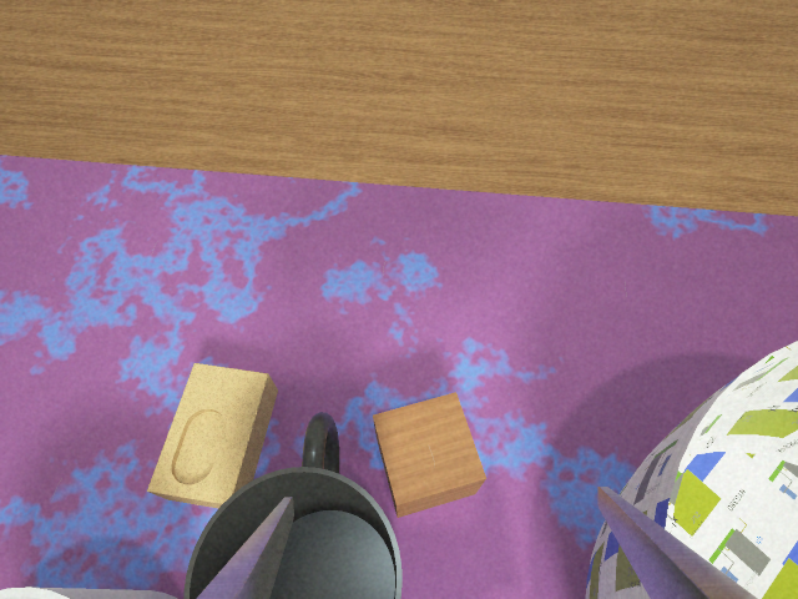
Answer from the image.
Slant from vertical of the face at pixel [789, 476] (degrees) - 90 deg
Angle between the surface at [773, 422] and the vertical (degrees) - 10 deg
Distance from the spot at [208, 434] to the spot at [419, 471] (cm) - 12.6cm
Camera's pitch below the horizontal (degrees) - 61 deg
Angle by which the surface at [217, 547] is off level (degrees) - 90 deg
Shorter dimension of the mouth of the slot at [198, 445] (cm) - 2.3cm
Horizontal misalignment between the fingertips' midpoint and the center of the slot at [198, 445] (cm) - 13.7cm
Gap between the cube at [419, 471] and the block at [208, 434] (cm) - 6.9cm
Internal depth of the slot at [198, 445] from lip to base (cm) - 0.5cm
